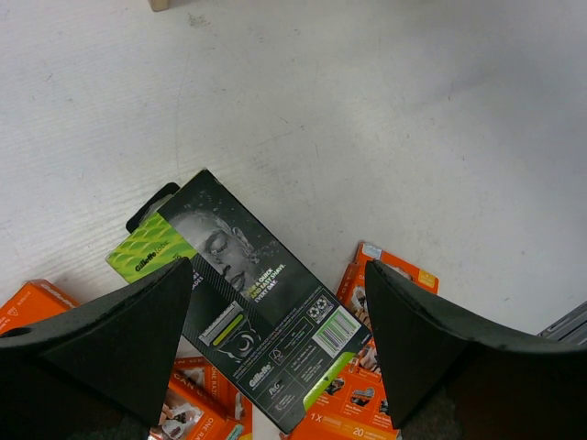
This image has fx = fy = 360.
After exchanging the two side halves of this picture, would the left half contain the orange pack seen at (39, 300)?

No.

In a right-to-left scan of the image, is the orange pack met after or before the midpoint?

After.

